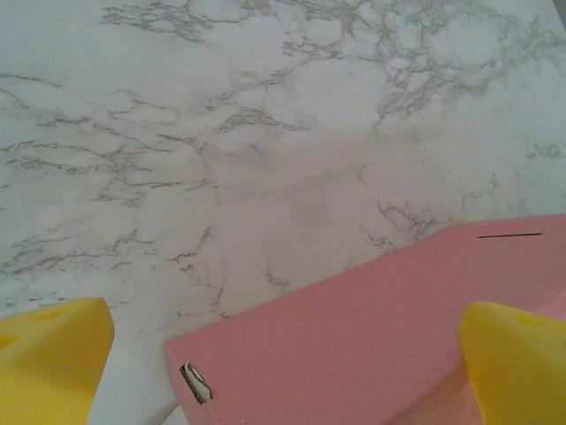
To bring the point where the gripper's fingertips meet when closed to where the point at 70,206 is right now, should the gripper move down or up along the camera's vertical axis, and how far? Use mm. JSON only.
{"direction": "up", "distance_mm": 32}

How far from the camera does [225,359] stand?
134 mm

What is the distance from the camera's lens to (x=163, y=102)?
0.206 m

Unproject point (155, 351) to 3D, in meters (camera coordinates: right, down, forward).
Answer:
(-0.065, 0.072, 0.175)

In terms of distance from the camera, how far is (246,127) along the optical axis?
225mm

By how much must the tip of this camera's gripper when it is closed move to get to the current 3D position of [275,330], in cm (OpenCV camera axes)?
(-0.4, 2.2, 5.5)

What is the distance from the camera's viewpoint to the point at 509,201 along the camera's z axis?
12.77 inches

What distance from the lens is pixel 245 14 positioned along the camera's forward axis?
24.4 centimetres

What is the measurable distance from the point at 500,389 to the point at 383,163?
0.207 m

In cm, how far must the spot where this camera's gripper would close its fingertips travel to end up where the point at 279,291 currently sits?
11.6

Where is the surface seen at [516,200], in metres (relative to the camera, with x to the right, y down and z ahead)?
(0.226, -0.010, 0.329)

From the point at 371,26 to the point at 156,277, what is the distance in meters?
0.268

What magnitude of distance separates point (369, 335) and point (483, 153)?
10.80 inches

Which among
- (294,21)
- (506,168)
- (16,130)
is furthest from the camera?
(506,168)

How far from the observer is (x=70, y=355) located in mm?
78

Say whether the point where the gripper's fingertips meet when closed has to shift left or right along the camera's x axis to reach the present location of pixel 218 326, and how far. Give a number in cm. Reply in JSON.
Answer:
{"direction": "left", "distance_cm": 3.3}

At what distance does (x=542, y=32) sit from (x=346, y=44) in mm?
320

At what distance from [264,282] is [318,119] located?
0.122 meters

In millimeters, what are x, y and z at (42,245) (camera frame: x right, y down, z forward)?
(-116, 17, 165)

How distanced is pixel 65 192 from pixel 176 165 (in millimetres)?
58

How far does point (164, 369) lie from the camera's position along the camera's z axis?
0.576 feet

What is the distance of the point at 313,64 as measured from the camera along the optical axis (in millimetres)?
260

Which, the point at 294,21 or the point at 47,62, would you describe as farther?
the point at 294,21

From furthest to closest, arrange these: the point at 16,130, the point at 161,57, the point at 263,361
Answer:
the point at 161,57
the point at 16,130
the point at 263,361

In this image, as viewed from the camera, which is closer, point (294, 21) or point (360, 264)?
point (360, 264)

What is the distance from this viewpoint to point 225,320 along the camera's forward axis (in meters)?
0.183

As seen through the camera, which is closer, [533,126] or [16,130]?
[16,130]
